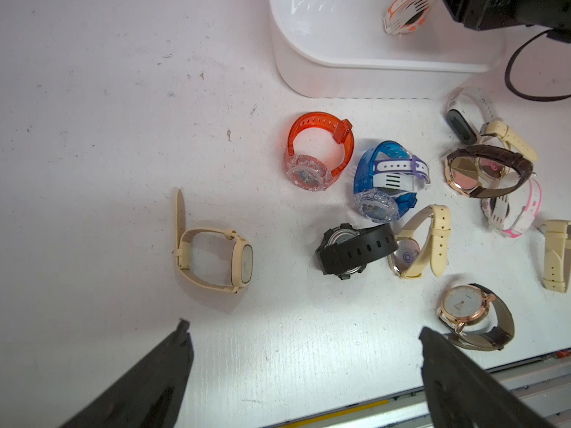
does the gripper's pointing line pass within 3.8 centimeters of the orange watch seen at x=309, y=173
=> yes
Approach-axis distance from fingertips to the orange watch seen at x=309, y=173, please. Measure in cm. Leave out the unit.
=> 13.6
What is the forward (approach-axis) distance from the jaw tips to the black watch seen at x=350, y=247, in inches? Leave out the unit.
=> 3.4
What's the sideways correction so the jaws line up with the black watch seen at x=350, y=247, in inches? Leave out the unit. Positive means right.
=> +1.4
